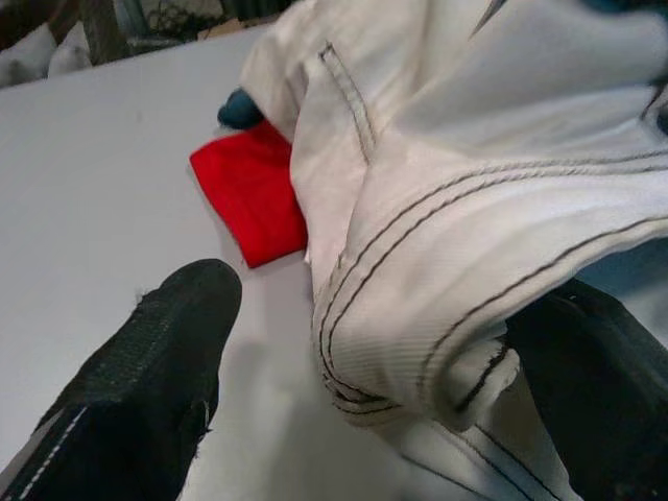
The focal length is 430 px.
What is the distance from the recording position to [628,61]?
0.301 feet

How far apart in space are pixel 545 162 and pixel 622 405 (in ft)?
0.180

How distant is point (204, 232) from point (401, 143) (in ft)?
0.610

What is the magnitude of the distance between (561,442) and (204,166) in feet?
0.874

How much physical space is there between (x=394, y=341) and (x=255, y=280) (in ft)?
0.495

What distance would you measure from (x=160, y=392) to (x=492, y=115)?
9.2 centimetres

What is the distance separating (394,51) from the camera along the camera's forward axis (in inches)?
6.10

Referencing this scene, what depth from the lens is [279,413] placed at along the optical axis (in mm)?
162

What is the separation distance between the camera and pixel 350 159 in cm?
15.7

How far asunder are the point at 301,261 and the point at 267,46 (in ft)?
0.398

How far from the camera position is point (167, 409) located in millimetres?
63

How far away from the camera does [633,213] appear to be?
0.249 feet

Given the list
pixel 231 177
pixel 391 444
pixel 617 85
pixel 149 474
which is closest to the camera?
pixel 149 474

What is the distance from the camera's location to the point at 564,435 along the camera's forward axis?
0.072m

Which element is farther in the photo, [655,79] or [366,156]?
[366,156]

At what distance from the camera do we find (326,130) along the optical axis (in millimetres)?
169

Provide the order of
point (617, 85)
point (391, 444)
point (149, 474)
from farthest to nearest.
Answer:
point (391, 444)
point (617, 85)
point (149, 474)

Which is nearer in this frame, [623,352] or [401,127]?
[623,352]

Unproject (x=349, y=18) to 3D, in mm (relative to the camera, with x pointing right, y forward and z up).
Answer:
(5, 171, 96)

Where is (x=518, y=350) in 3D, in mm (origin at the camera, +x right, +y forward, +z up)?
(34, 79, -19)

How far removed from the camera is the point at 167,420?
2.50 inches

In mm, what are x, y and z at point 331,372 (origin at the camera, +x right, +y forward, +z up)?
(-1, 100, -29)

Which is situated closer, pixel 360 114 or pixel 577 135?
pixel 577 135
